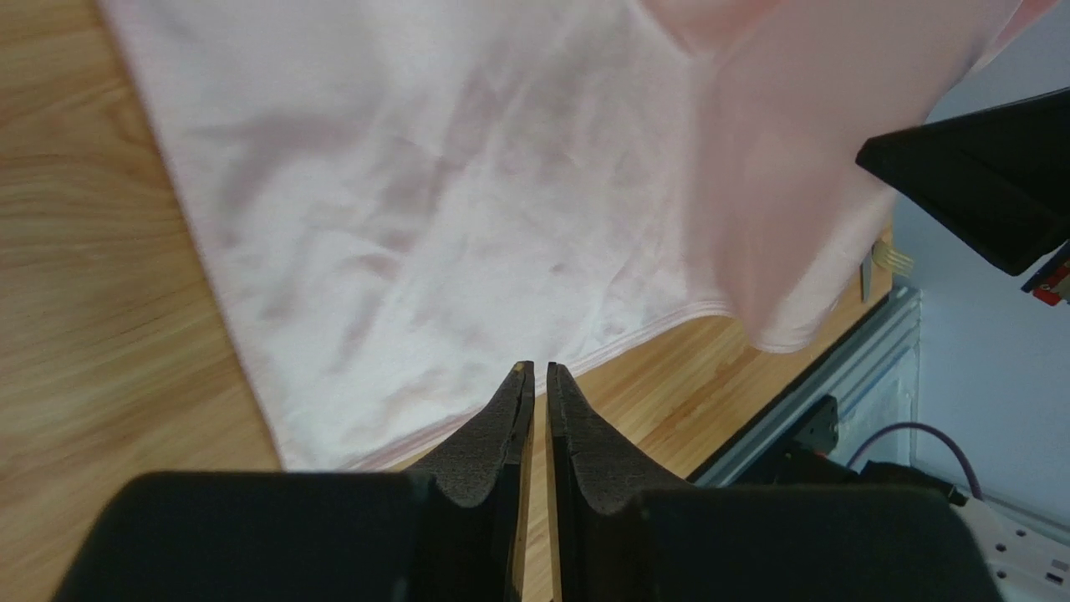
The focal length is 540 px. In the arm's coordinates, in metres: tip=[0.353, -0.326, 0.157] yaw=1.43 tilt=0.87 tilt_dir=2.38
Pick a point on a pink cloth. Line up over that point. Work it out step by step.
Pink cloth: at (499, 182)
Where the gripper would land: (373, 293)
Offset right in the picture ≈ 0.071 m
Offset up in the picture ≈ 0.055 m
Picture right, in the arm's axes = (cos(yaw), sin(yaw)) = (cos(1.43), sin(1.43)) = (0.140, 0.990)
Picture up, in the arm's axes = (-sin(yaw), cos(yaw)) = (-0.990, 0.140)
Move = offset right × picture right + offset up × picture up = 0.071 × (0.140, 0.990) + 0.055 × (-0.990, 0.140) = (-0.045, 0.078) m
New position = tip + move = (0.353, -0.326) + (-0.045, 0.078) = (0.308, -0.248) m
Distance to move = √((-0.045)² + 0.078²) = 0.090 m
Lined up to begin with (within 0.02 m)? 0.090 ≥ 0.02, so no
